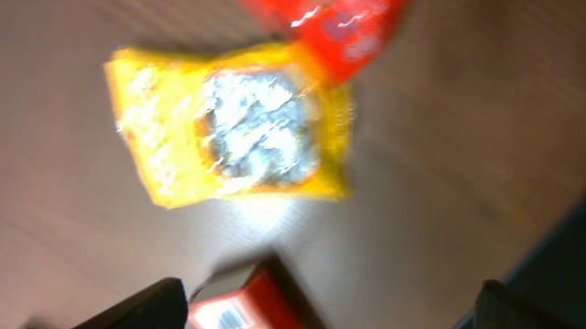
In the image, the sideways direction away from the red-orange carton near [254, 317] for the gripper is right.
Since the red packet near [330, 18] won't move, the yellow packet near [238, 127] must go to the right in the image to meet it.
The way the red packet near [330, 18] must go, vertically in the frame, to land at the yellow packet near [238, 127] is down.
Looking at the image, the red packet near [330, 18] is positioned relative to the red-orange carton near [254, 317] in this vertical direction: up.
